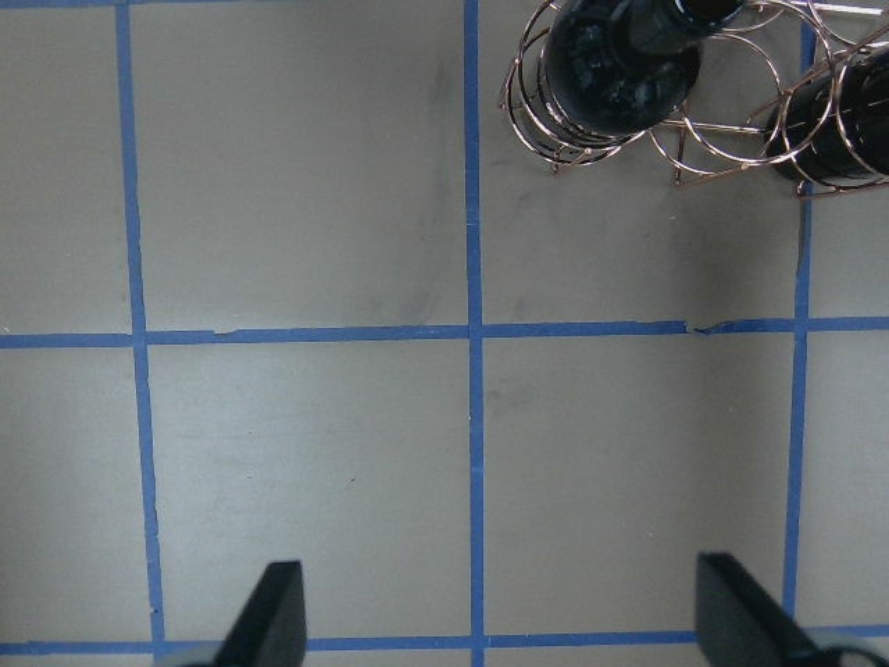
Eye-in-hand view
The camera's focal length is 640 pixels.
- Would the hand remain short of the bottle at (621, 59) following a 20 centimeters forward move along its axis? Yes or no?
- no
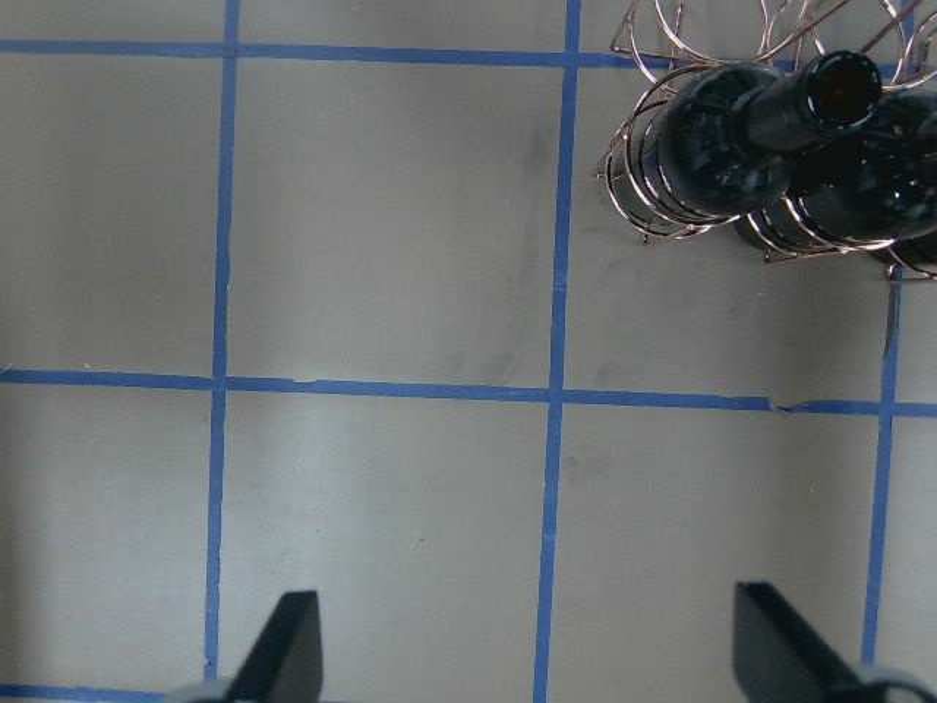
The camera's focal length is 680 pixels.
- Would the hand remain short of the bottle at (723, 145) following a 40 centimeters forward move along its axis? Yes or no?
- no
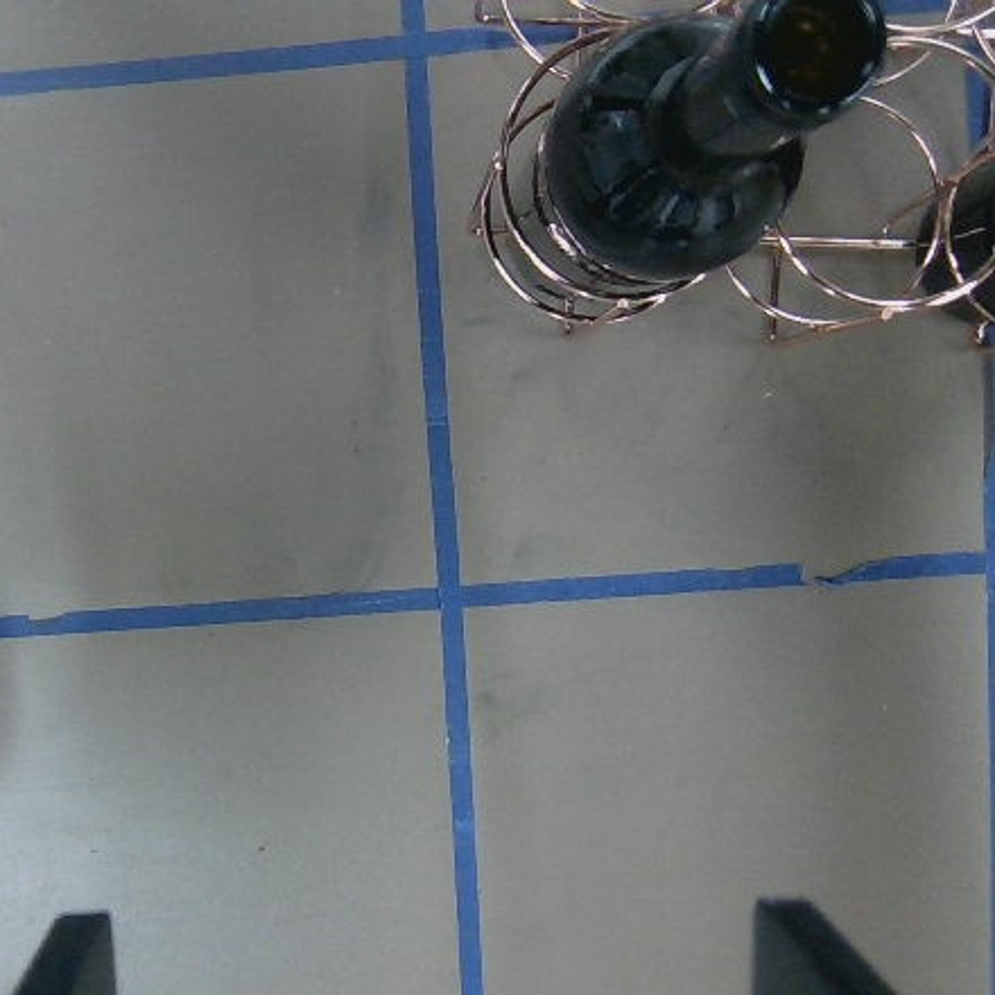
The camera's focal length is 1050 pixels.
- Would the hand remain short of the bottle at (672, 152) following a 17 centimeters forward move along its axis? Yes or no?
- no
